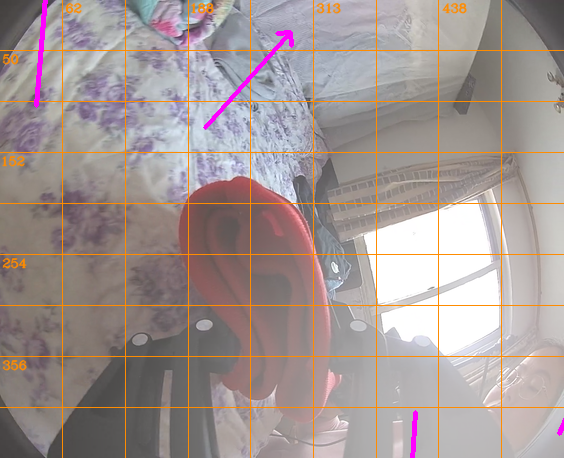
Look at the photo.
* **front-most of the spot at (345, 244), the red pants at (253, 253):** The red pants at (253, 253)
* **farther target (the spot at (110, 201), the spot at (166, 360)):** The spot at (110, 201)
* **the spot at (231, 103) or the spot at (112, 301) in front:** The spot at (112, 301)
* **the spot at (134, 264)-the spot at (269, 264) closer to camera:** The spot at (269, 264)
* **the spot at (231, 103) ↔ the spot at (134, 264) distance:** 372 millimeters
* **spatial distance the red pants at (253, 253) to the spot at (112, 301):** 92 millimeters
